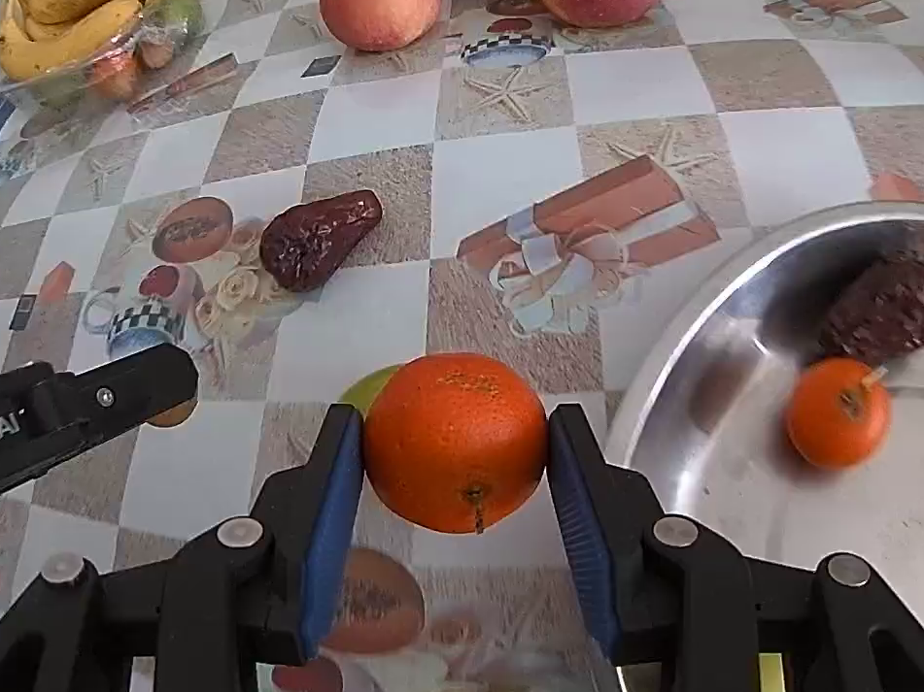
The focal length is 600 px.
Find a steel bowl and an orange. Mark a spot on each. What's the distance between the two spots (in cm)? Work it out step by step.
Steel bowl: pixel (657, 378), depth ≈ 16.9 cm
Orange: pixel (455, 442), depth ≈ 10.7 cm
Gap in the image plane ≈ 6.1 cm
Depth gap = 16.9 − 10.7 = 6.2 cm
Total distance = √(gap in the image plane² + depth gap²) = √(6.1² + 6.2²) = 8.7 cm
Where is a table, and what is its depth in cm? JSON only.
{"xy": [647, 78], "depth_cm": 27.4}
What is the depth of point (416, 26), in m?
0.327
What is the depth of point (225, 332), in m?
0.257
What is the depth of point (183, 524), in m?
0.209
